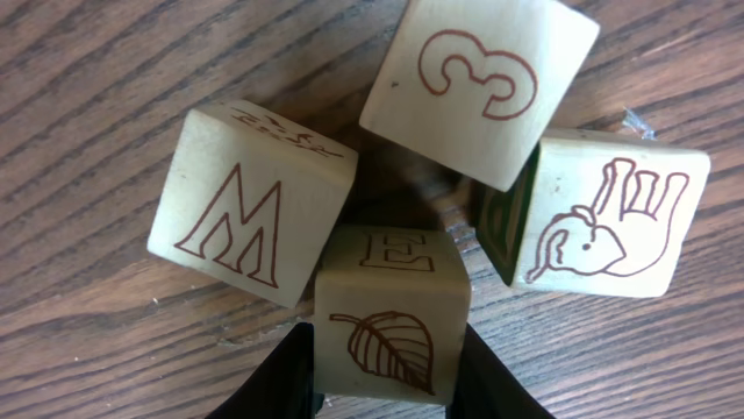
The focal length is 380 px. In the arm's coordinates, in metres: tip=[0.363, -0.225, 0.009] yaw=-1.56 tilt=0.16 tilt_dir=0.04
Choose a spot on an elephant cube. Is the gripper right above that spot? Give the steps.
Elephant cube: at (582, 232)
Spot straight below the gripper: (369, 344)
Gap right in the picture ~ 0.039 m
Gap up in the picture ~ 0.037 m
Picture right, in the arm's axes = (cos(yaw), sin(yaw)) = (cos(-1.56), sin(-1.56)) = (0.011, -1.000)
Picture up, in the arm's axes = (-sin(yaw), cos(yaw)) = (1.000, 0.011)
Move = gap right * picture right + gap up * picture up = 0.039 * (0.011, -1.000) + 0.037 * (1.000, 0.011) = (0.037, -0.039) m
Target = tip + move = (0.363, -0.225) + (0.037, -0.039) = (0.400, -0.264) m
Length of the move = sqrt(0.037**2 + (-0.039)**2) = 0.054 m
Lined up (within 0.02 m)? 0.054 >= 0.02, so no
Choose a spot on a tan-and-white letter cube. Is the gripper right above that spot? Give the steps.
Tan-and-white letter cube: at (259, 180)
Spot straight below the gripper: (369, 344)
Gap right in the picture ~ -0.020 m
Gap up in the picture ~ 0.045 m
Picture right, in the arm's axes = (cos(yaw), sin(yaw)) = (cos(-1.56), sin(-1.56)) = (0.011, -1.000)
Picture up, in the arm's axes = (-sin(yaw), cos(yaw)) = (1.000, 0.011)
Move = gap right * picture right + gap up * picture up = -0.020 * (0.011, -1.000) + 0.045 * (1.000, 0.011) = (0.045, 0.020) m
Target = tip + move = (0.363, -0.225) + (0.045, 0.020) = (0.408, -0.205) m
Length of the move = sqrt(0.045**2 + 0.020**2) = 0.049 m
Lined up (within 0.02 m)? 0.049 >= 0.02, so no
